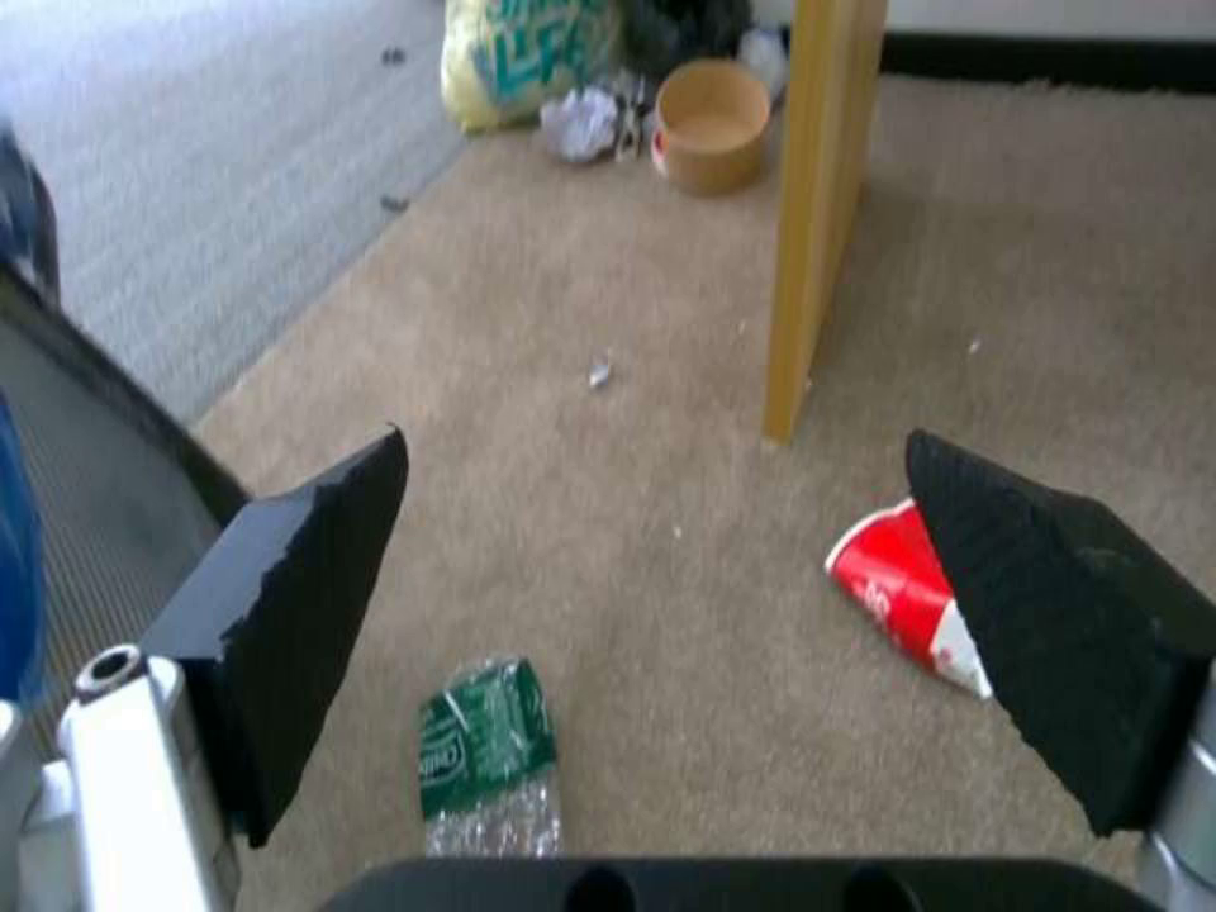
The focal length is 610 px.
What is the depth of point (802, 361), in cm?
49.9
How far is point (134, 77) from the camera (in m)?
1.339
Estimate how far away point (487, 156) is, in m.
0.912
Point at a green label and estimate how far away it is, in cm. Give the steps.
Pixel: (488, 736)
Edges: (420, 765), (545, 707)
Span in pixels = sqrt((545 - 420)^2 + (765 - 707)^2) = 138 px
Actual span: about 8.1 cm
Distance from the camera = focal length * actual span / span in pixels = 610 * 8.1 / 138 = 35.8 cm
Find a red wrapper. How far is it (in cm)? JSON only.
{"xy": [884, 559], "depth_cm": 40.7}
